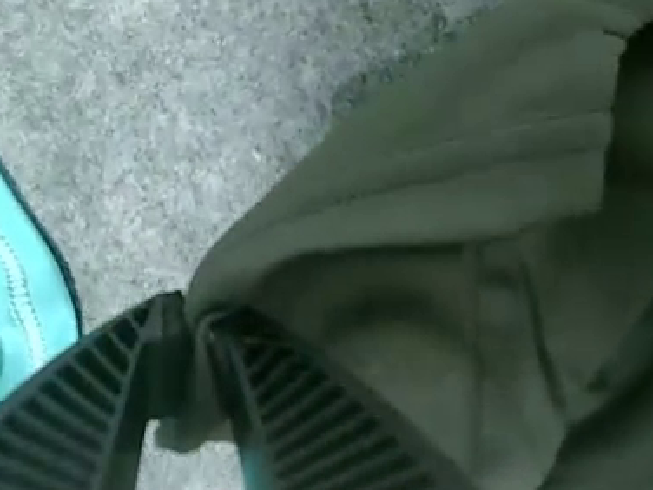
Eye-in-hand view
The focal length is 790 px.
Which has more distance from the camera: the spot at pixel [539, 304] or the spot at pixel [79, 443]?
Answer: The spot at pixel [539, 304], I'd say.
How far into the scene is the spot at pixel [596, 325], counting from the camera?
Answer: Estimated at 18.5 centimetres.
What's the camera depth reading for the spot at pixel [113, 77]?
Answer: 19.4 centimetres from the camera.
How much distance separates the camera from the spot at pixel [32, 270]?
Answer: It's about 20.5 centimetres away.
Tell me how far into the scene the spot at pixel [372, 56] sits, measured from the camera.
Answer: Roughly 19.5 centimetres.
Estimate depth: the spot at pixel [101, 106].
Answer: Maybe 19.5 centimetres.
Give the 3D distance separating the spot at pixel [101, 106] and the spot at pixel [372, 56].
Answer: The distance is about 7.0 centimetres.
